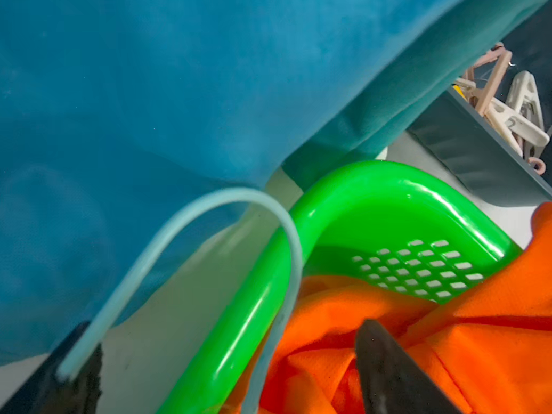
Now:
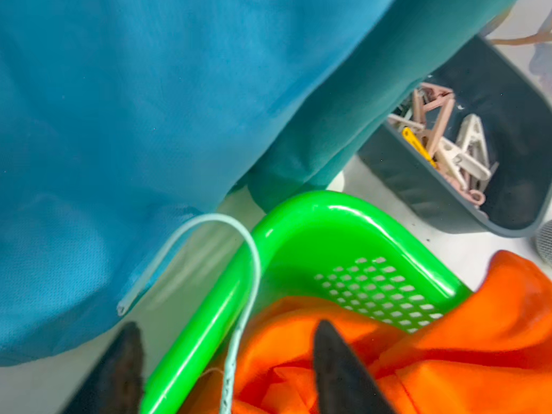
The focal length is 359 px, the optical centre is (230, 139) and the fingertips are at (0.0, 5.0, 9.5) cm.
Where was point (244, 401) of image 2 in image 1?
[264, 408]
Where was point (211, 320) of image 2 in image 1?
[246, 319]
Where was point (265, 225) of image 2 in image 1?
[306, 203]
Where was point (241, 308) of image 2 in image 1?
[280, 306]
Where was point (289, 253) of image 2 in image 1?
[330, 234]
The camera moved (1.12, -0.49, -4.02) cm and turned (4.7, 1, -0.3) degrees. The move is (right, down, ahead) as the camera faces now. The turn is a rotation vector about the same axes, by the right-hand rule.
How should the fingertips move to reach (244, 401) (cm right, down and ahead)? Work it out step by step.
Same point in image 1: (264, 408)
Lens distortion: small
Without the rotation = (264, 408) rotated by (-4.7, -1, 0.3) degrees = (258, 457)
Parallax in y = 457 - 401 = 56 px
Pixels from centre = 457 - 139 = 318 px
Depth = (focal length * move down - pixels from centre * move ahead) / parallax = (359 * (-0.49) - 318 * (-4.02)) / 56 = (-175.91 - (-1278.36)) / 56 = 1102.45 / 56 = 19.7 cm
Right of the camera ≈ 0.8 cm
Down from the camera ≈ 13.5 cm
From the fingertips = (right, down, depth) - fingertips = (0.8, 13.5, 19.7) - (0.0, 5.0, 9.5) = (0.8, 8.5, 10.2) cm
If I closed now, would that point be between the fingertips? no
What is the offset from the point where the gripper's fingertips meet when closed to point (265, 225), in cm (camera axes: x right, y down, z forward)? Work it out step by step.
Same point in image 1: (306, 203)
Lens distortion: small
Without the rotation = (306, 203) rotated by (-4.7, -1, 0.3) degrees = (300, 234)
Parallax in x = 300 - 265 = 35 px
Pixels from centre = 300 - 230 = 70 px
Depth = (focal length * move right - pixels from centre * move ahead) / parallax = (359 * 1.12 - 70 * (-4.02)) / 35 = (402.08 - (-281.4)) / 35 = 683.48 / 35 = 19.5 cm
Right of the camera ≈ 1.9 cm
Down from the camera ≈ 4.4 cm
From the fingertips = (right, down, depth) - fingertips = (1.9, 4.4, 19.5) - (0.0, 5.0, 9.5) = (1.9, -0.6, 10.0) cm
If I closed now, would that point be between the fingertips? no
